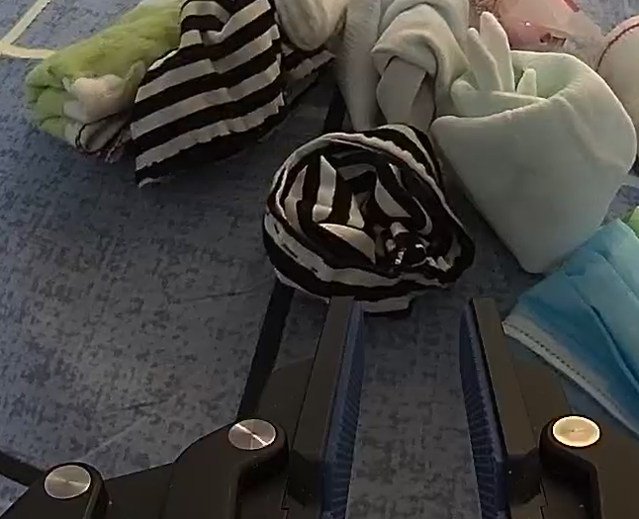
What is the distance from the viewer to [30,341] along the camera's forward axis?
0.178 meters

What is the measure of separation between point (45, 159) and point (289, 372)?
159 millimetres

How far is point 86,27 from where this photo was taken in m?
0.250

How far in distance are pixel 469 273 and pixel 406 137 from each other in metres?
0.050

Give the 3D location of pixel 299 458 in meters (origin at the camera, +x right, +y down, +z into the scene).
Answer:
(-0.003, 0.028, 0.081)

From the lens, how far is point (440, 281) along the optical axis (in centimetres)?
17.7

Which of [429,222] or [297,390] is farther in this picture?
[429,222]

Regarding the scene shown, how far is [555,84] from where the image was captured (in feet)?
0.549

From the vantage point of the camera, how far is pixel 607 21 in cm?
26.8

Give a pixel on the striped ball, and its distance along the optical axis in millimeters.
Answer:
(366, 223), 180 millimeters

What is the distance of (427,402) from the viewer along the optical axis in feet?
0.573

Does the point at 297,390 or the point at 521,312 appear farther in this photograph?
the point at 521,312

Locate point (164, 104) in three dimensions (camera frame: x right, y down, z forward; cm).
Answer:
(-5.0, -4.8, 18.6)

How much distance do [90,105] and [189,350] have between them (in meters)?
0.084

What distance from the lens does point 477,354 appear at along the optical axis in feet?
0.331

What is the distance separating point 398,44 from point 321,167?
4.8cm

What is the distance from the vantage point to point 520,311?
7.00 inches

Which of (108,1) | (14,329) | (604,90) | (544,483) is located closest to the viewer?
(544,483)
